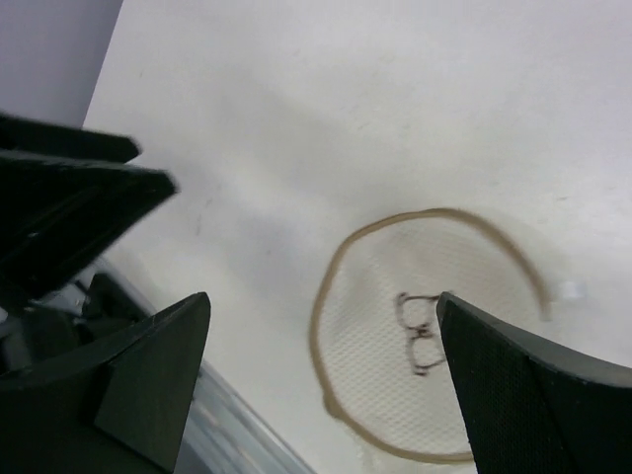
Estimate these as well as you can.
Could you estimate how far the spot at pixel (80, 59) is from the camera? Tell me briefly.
Relative to the camera, the spot at pixel (80, 59) sits at a depth of 20.2 inches.

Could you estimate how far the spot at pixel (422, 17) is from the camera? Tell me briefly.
Relative to the camera, the spot at pixel (422, 17) sits at a depth of 12.0 inches.

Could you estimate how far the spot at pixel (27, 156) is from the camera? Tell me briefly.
Relative to the camera, the spot at pixel (27, 156) sits at a depth of 5.8 inches.

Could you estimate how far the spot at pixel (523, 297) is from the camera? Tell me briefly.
Relative to the camera, the spot at pixel (523, 297) sits at a depth of 10.6 inches.

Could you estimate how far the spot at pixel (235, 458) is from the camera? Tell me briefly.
Relative to the camera, the spot at pixel (235, 458) sits at a depth of 15.7 inches.

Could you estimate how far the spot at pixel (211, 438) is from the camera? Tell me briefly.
Relative to the camera, the spot at pixel (211, 438) sits at a depth of 16.3 inches.

